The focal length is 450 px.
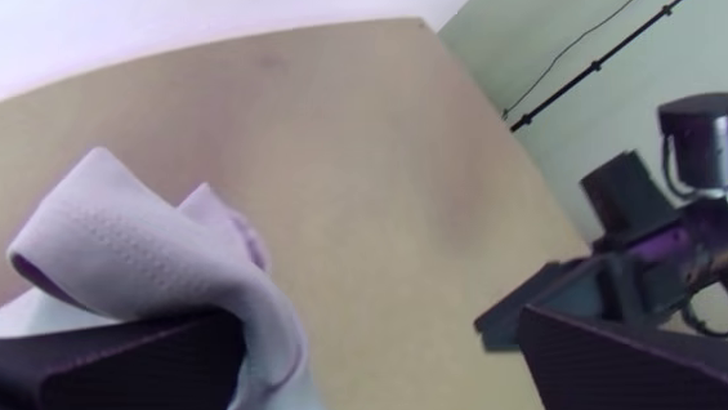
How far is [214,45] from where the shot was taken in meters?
0.400

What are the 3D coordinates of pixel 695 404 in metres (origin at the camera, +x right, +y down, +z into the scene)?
(0.044, 0.027, 0.043)

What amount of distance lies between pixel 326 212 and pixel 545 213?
34.3 centimetres

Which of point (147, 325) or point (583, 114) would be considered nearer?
point (147, 325)

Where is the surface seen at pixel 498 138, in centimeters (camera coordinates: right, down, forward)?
(18.6, -9.3, 59.7)

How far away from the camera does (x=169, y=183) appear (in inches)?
12.41

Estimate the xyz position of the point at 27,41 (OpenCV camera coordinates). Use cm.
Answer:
(-25.4, -12.1, 24.6)

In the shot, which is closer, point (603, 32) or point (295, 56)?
point (295, 56)

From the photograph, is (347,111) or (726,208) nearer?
(726,208)

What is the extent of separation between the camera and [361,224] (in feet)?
1.305

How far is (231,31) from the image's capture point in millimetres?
422

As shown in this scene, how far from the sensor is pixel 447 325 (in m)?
0.397

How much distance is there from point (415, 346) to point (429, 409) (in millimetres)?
57

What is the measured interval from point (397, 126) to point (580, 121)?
1479 mm

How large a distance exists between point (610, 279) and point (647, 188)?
84mm

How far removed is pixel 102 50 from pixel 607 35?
5.253 ft

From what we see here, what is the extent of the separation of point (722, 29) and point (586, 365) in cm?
177.4

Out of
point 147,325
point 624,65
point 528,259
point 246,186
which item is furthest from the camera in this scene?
point 624,65

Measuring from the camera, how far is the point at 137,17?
317mm

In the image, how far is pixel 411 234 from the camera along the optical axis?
0.426 metres

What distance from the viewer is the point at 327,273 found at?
356 millimetres

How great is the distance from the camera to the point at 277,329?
0.102 meters

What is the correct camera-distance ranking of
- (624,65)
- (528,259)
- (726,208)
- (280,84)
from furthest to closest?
(624,65)
(528,259)
(280,84)
(726,208)
